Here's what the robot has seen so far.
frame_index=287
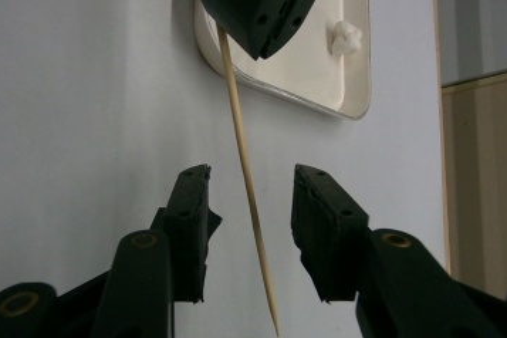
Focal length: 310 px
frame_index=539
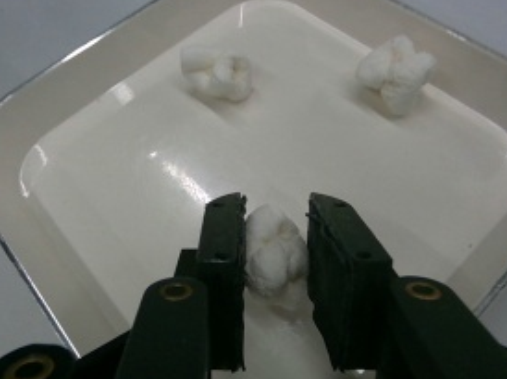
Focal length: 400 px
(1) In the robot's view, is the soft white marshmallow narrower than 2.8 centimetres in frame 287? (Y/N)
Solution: Y
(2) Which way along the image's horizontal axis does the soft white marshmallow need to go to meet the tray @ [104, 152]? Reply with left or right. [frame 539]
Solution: left
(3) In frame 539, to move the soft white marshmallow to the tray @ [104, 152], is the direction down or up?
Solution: down
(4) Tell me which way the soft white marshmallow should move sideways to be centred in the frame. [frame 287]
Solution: left
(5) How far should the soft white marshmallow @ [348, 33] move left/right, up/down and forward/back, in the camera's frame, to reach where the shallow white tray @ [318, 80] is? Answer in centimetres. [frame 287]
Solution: left by 2.2 centimetres, down by 3.4 centimetres, back by 0.3 centimetres
